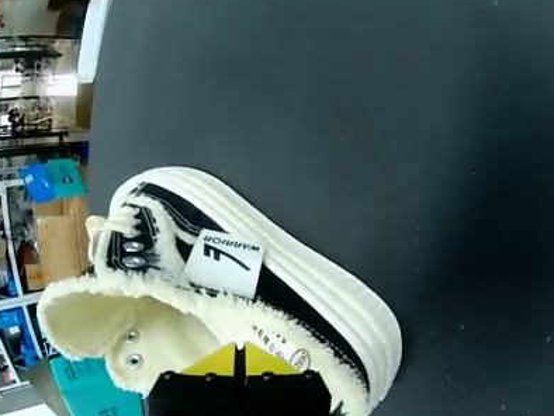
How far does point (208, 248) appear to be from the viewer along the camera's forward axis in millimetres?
142

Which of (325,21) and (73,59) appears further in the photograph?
(73,59)

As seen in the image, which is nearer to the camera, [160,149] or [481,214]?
[481,214]

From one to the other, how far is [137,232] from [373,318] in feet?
0.443

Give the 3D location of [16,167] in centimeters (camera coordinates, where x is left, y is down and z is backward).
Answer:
(221.5, -40.6, -179.2)

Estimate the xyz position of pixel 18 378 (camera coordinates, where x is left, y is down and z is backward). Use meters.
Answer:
(2.950, 1.980, -1.997)

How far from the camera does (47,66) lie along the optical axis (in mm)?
2571

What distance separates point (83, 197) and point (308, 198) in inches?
41.96

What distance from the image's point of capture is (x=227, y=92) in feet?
0.648

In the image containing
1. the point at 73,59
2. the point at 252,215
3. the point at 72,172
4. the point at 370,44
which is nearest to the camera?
the point at 370,44

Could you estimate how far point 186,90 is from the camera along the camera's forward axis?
0.230m

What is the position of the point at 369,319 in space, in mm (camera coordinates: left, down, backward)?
(-43, 49, -122)

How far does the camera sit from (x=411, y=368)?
0.126 metres

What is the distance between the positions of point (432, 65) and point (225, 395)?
150mm

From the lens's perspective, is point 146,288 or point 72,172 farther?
point 72,172

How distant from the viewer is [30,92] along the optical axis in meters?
2.498

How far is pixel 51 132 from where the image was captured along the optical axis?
1.962 m

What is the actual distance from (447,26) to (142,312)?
224mm

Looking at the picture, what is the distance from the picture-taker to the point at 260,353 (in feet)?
0.311

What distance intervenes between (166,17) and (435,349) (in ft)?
1.152

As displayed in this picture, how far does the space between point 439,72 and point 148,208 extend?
0.612ft

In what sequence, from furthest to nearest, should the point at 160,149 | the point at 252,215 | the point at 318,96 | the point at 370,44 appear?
the point at 160,149
the point at 252,215
the point at 318,96
the point at 370,44

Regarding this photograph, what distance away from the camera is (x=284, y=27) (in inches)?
6.26
